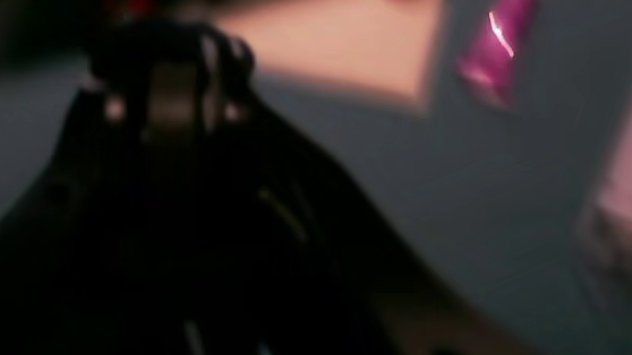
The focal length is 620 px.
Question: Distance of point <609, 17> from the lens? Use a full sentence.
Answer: From the lens, point <609, 17> is about 37.0 centimeters away.

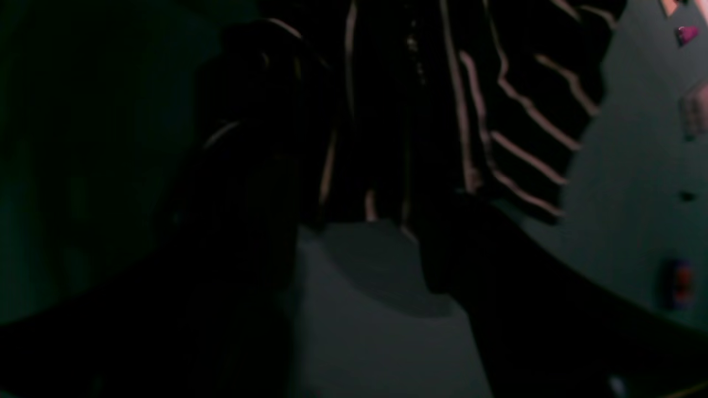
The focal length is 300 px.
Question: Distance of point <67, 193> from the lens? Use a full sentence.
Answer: From the lens, point <67, 193> is about 10.6 centimeters away.

